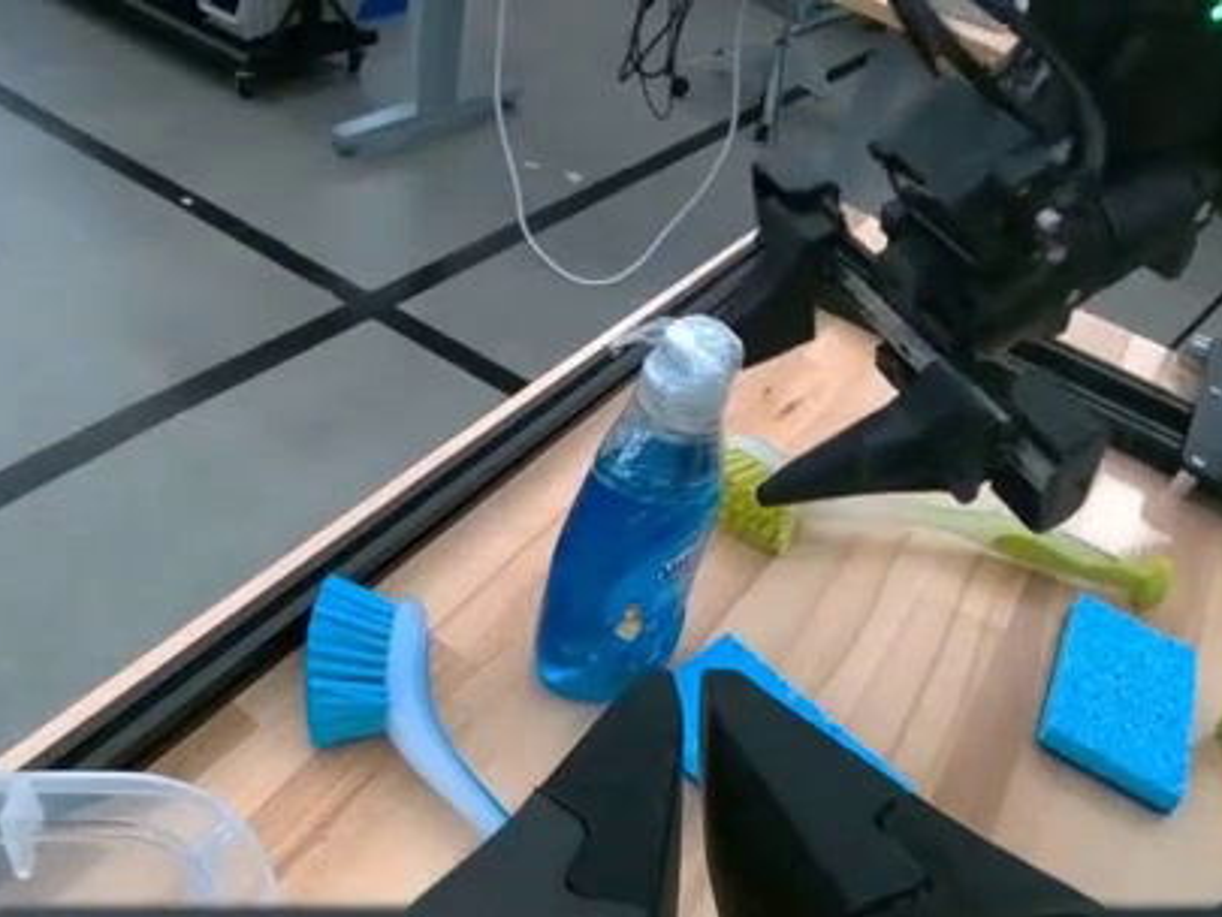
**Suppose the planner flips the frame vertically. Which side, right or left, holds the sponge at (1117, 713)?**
Right

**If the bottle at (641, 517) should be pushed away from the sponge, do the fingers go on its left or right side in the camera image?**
Right

